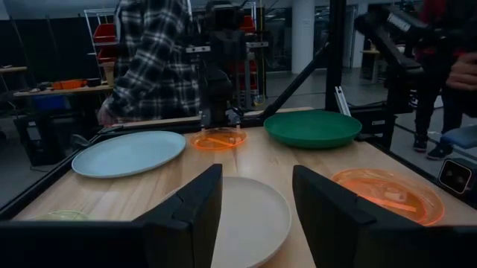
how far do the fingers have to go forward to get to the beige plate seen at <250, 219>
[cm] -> 20.2 cm in the pointing direction.
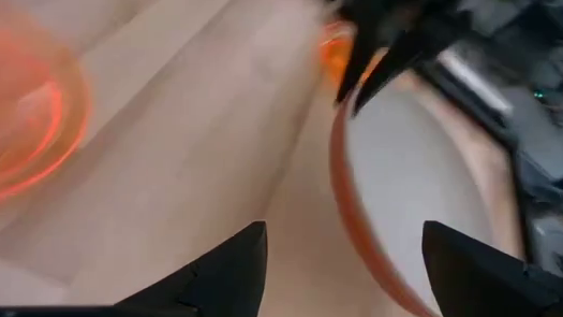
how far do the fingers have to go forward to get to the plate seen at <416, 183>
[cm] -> 19.2 cm in the pointing direction.
